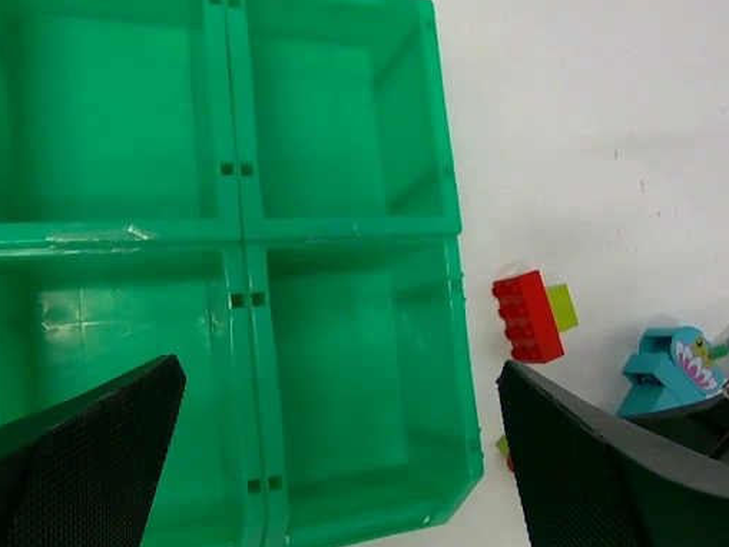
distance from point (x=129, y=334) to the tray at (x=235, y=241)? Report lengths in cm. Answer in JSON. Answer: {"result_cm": 10.3}
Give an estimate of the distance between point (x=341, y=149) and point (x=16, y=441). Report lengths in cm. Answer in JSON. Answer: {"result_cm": 31.6}
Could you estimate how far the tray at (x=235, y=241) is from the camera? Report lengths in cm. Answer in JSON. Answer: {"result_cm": 26.7}
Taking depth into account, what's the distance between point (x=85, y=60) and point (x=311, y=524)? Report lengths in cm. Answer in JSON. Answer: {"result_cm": 29.7}
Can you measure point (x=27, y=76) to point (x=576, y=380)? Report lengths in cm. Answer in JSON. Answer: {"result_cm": 42.0}
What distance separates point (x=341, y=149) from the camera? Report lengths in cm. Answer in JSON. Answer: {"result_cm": 38.1}
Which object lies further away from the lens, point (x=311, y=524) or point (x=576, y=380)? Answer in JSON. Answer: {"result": "point (x=576, y=380)"}
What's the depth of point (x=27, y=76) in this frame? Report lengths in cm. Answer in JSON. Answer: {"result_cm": 31.8}
